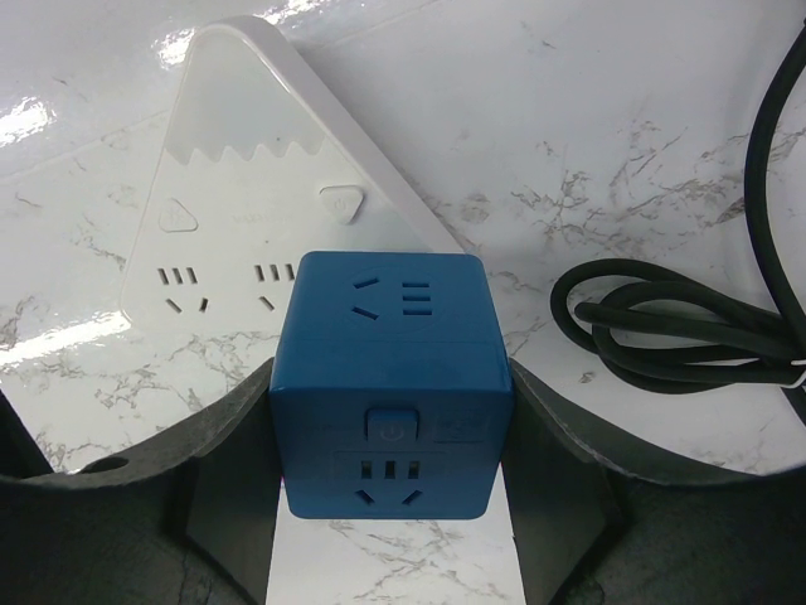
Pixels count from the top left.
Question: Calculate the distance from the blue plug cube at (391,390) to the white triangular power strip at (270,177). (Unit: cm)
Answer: My estimate is 9.6 cm.

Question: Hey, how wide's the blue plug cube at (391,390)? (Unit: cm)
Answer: About 5.7 cm across.

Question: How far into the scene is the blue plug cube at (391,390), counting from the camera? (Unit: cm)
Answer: I'd say 11.6 cm.

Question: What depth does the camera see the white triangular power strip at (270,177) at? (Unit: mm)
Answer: The depth is 173 mm.

